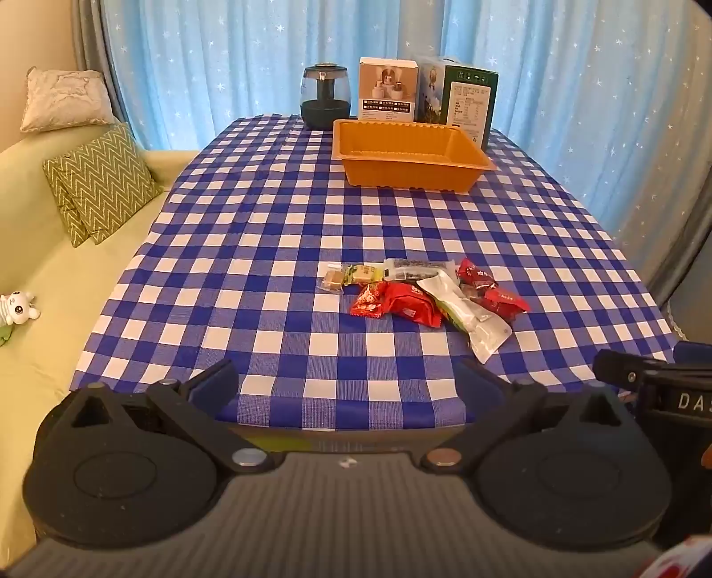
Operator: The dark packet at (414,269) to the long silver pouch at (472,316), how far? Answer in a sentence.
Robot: That's roughly 8.9cm.
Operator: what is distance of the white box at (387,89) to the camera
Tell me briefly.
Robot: Close to 66.9cm.
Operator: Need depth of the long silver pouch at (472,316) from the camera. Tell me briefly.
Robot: 32.6cm from the camera.
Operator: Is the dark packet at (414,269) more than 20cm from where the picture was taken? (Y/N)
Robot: Y
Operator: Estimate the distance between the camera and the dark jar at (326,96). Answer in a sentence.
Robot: I'd say 74.3cm.
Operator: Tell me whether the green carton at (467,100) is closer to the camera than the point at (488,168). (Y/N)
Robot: N
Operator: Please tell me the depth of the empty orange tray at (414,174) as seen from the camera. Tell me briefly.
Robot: Roughly 52.2cm.
